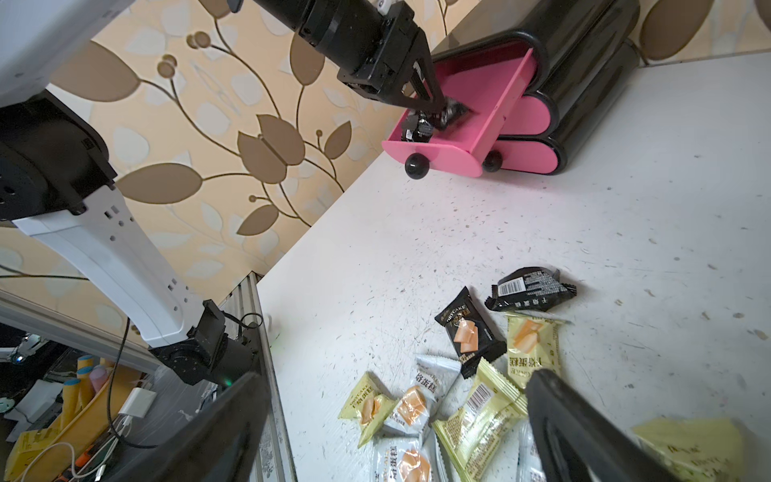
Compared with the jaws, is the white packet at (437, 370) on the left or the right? right
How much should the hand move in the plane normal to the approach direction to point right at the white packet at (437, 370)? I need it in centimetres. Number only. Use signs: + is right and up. (4.8, -15.5)
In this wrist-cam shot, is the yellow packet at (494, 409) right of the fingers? Yes.
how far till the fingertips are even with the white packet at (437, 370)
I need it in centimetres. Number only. 13.3
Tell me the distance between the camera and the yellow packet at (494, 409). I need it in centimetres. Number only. 22.5
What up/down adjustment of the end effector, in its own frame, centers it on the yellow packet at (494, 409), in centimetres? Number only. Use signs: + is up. -13.2
